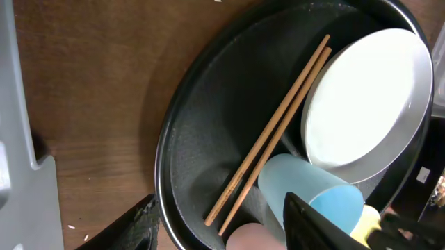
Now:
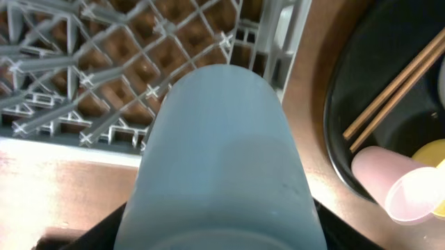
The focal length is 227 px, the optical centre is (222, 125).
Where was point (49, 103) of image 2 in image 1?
out of view
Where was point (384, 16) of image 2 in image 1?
[215, 79]
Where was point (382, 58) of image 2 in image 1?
[228, 128]
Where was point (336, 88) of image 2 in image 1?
[175, 174]
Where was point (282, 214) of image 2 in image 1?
out of view
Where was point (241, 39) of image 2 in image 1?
out of view
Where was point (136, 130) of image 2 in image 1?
out of view
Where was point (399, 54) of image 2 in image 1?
[248, 119]
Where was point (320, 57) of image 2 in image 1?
[141, 142]
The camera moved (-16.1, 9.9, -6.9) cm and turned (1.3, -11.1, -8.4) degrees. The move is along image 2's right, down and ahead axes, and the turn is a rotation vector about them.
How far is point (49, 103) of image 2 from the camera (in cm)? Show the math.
Same point in image 1: out of view, so can't triangulate
Depth ≈ 25.8 cm
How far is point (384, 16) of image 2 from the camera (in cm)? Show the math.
Same point in image 1: (215, 79)
Lens distortion: small
Corrected for the turn = (215, 79) rotated by (-1.3, 11.1, 8.4) degrees = (266, 86)
Parallax in x = 266 − 384 = -118 px
Pixels from centre = 266 − 222 = 44 px
Depth = (focal length × move right − pixels from centre × move ahead) / parallax = (227 × (-16.1) − 44 × (-6.9)) / (-118) = (-3654.7 − (-303.6)) / (-118) = -3351.1 / (-118) = 28.4 cm
